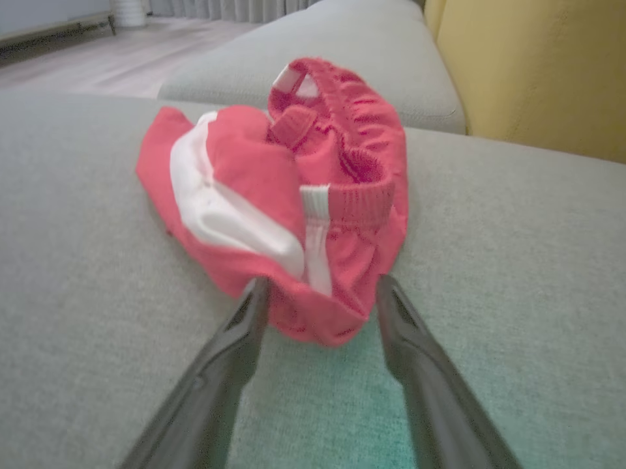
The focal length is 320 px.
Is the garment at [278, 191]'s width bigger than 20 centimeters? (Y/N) N
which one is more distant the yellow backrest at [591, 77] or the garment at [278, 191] the yellow backrest
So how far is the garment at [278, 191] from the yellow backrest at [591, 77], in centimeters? 46.6 centimeters
